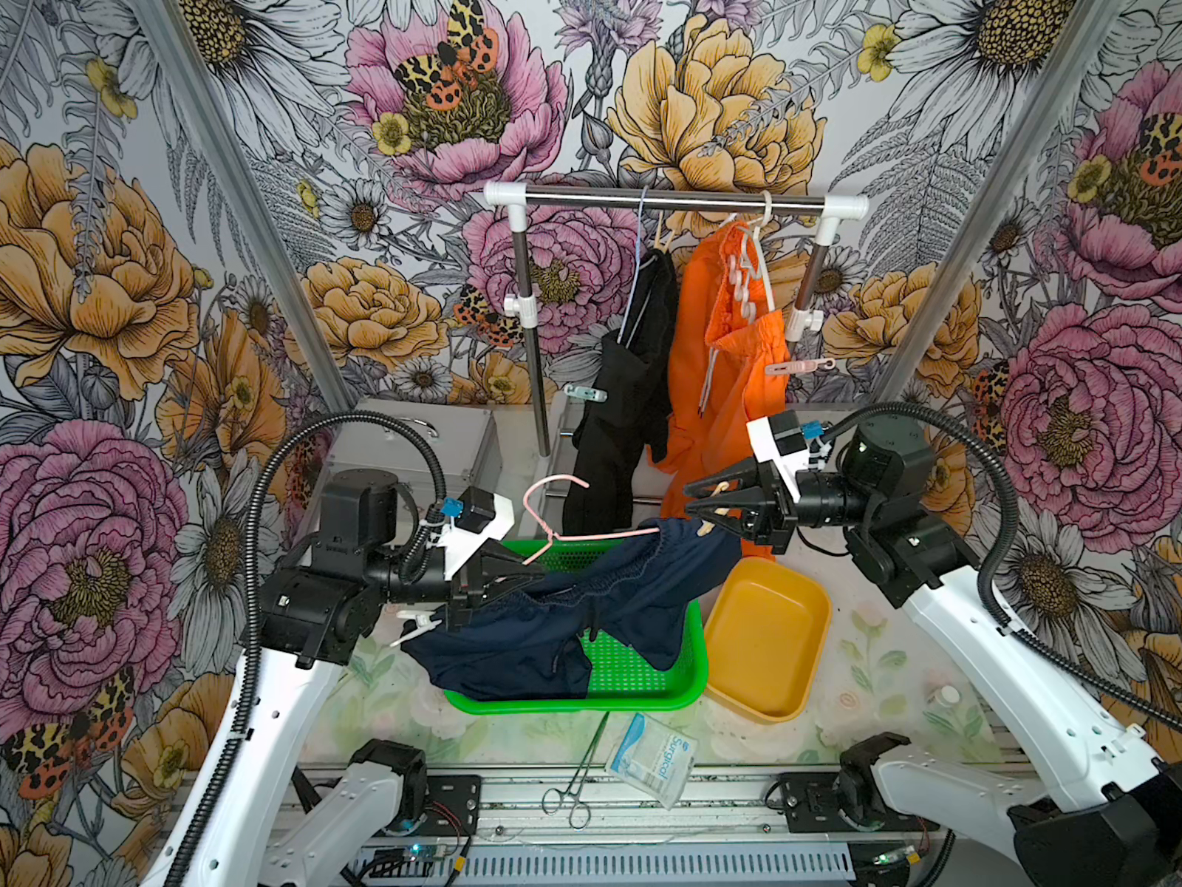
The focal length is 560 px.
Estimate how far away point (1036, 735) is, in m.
0.427
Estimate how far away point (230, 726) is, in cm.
40.2
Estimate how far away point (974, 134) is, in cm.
85.6
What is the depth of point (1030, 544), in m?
0.861
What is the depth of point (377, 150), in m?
0.865
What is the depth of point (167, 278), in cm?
74.9
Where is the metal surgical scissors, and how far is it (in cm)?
(579, 815), 75.1 cm
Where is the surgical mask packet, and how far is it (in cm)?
(654, 758), 78.9 cm
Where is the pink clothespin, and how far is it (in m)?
(774, 368), 0.674 m
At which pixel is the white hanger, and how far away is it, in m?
(763, 266), 0.705 m
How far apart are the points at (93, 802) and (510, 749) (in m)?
0.480
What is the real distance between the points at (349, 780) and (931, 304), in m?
1.190
